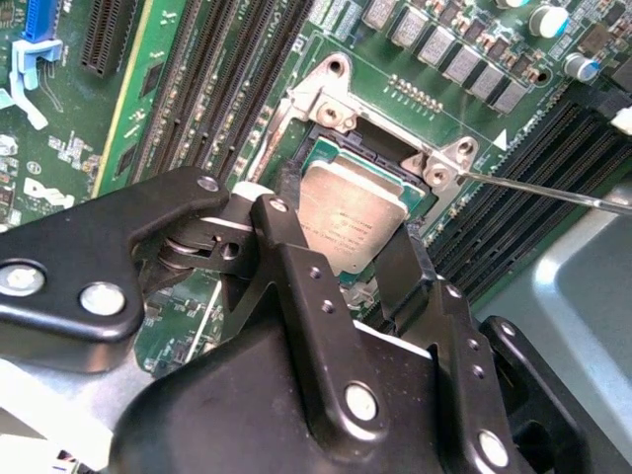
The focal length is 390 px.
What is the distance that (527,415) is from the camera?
96mm

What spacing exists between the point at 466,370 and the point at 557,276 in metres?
0.11

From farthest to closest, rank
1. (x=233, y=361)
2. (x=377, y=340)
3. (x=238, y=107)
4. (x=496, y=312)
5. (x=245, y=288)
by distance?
(x=496, y=312) → (x=238, y=107) → (x=245, y=288) → (x=377, y=340) → (x=233, y=361)

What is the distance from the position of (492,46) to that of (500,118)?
2.5 cm

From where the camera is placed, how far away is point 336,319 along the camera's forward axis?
0.238 feet

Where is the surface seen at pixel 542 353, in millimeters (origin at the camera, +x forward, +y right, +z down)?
(154, 91, 47)

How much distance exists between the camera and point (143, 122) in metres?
0.13

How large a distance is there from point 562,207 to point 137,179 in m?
0.17

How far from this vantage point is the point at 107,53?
0.12m

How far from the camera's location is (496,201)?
0.16 meters

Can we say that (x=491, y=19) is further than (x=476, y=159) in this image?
No

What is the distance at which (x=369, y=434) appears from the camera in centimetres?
5.5

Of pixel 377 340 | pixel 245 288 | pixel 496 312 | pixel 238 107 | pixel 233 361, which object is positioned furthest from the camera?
pixel 496 312

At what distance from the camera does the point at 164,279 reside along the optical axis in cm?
10.2

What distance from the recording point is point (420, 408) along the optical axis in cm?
7.4

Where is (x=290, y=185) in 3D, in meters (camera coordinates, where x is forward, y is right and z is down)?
(0.127, -0.008, -0.016)

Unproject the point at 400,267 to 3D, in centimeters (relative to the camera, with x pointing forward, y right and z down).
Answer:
(13.8, 3.0, 1.1)

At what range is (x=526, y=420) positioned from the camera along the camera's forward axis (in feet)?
0.31

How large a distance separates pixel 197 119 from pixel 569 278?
0.16 metres

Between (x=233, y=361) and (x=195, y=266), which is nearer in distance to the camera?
(x=233, y=361)

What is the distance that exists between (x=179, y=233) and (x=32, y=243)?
37 millimetres

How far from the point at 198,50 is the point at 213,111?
1.9 centimetres

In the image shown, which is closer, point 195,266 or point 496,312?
point 195,266
